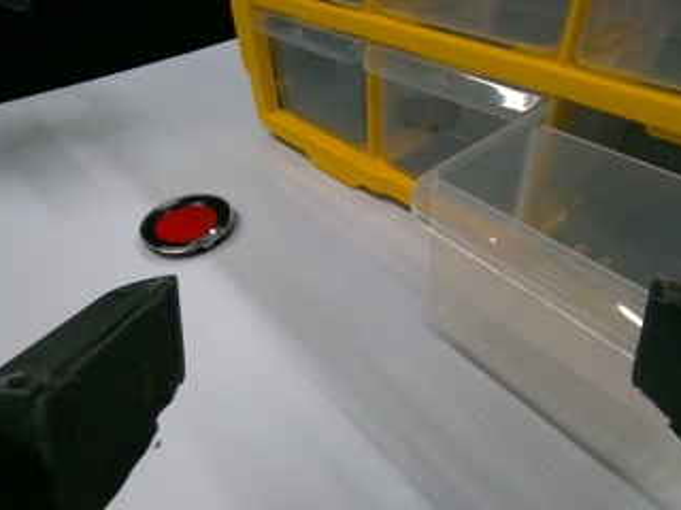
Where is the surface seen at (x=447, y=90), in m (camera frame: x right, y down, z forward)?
(0.056, -0.085, 0.237)

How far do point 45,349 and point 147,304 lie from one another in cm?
1.7

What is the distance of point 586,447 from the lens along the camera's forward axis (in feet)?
0.621

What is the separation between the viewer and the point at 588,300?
5.00 inches

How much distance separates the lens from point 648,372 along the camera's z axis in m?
0.079

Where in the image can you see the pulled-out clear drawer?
(594, 264)

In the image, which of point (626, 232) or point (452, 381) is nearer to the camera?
point (626, 232)

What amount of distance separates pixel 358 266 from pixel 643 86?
16.9 cm

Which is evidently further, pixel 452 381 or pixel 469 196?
pixel 452 381

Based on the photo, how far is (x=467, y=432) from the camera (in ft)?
0.652

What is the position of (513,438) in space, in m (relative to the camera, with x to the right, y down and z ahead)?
(0.075, 0.079, 0.195)

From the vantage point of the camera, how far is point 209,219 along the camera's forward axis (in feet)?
1.041

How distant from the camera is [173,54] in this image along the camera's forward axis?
0.657 metres

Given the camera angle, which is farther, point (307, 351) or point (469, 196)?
point (307, 351)

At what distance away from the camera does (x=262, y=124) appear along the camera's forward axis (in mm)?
438

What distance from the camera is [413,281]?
0.270 meters

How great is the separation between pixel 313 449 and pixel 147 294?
14.3 cm

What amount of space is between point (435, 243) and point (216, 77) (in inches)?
17.34
